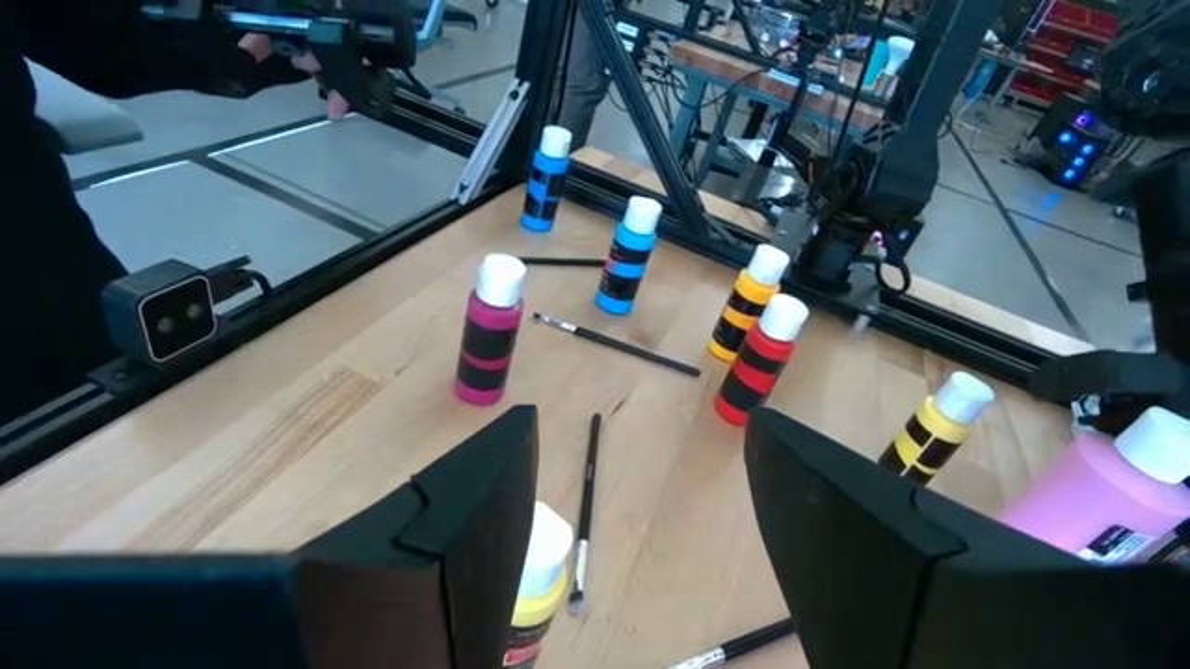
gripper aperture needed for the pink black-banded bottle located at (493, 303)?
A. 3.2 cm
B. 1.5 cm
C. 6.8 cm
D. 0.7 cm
A
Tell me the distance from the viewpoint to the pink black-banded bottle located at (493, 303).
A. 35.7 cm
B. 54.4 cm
A
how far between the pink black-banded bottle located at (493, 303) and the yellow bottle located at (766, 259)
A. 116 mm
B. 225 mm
B
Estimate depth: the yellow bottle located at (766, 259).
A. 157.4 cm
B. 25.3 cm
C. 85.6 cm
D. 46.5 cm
D
